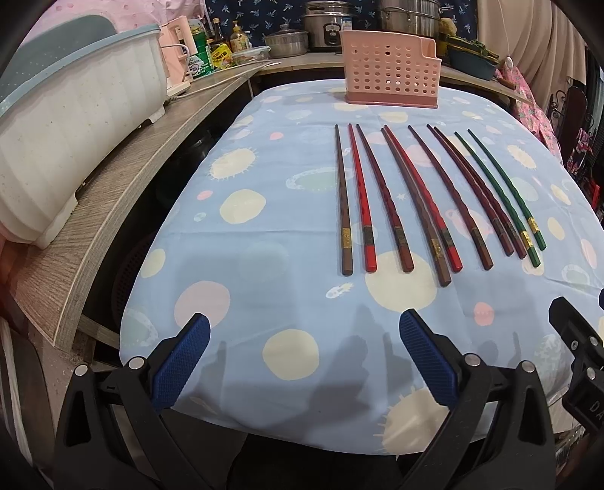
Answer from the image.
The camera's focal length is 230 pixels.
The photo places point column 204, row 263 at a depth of 7.4 in.
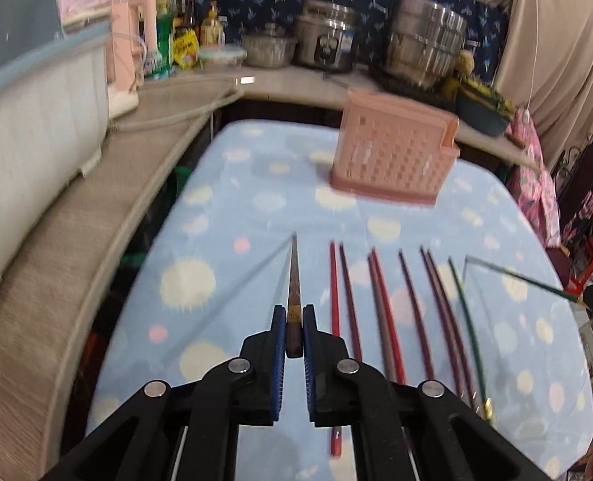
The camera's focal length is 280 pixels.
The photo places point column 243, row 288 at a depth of 10.9 in.
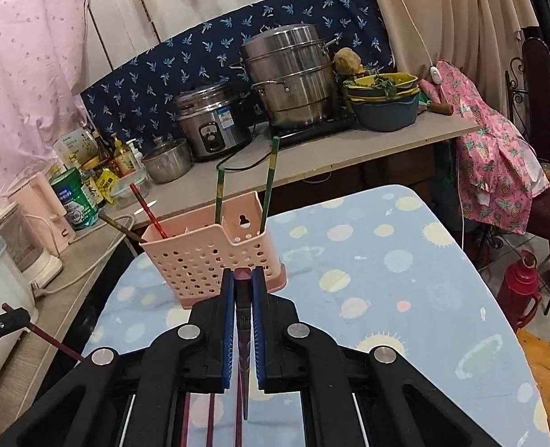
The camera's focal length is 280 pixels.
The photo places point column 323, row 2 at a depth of 34.9 in.
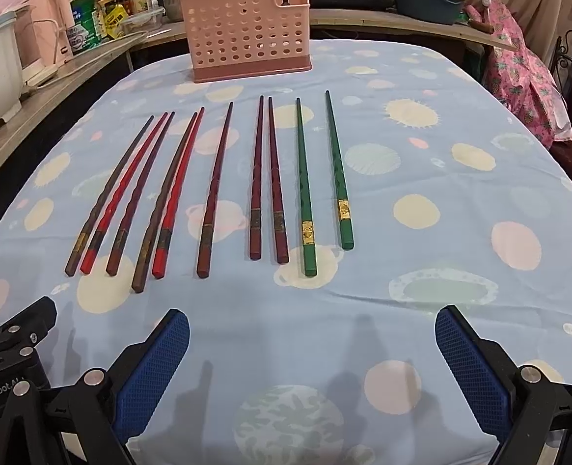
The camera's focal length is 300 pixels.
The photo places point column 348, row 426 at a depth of 4.8 in.
